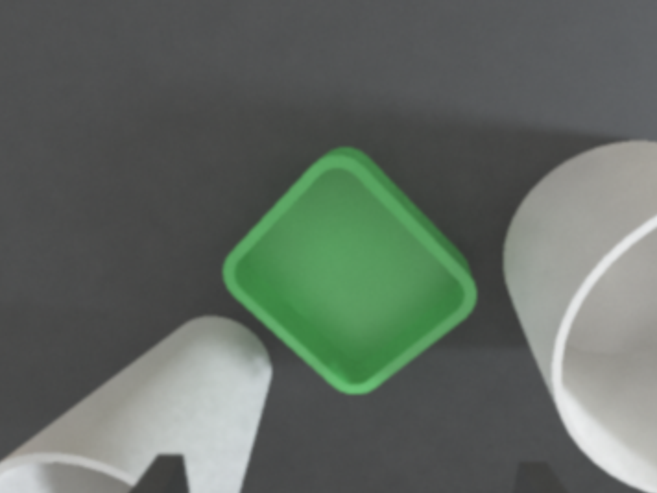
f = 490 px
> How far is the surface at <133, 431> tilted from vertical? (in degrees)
roughly 6°
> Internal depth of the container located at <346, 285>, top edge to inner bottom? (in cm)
roughly 2.1 centimetres
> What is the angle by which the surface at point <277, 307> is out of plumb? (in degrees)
roughly 2°
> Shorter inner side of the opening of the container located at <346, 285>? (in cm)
roughly 6.7 centimetres
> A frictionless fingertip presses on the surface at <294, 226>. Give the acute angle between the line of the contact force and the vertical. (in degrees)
roughly 0°
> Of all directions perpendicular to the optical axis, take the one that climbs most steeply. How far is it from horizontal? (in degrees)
roughly 19°
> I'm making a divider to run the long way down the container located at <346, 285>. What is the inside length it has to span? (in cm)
roughly 7.4 centimetres
